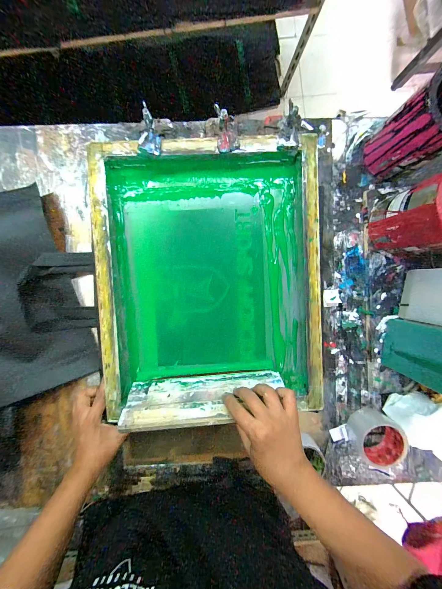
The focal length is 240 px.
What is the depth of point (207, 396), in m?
0.390
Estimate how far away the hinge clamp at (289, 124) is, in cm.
38.8
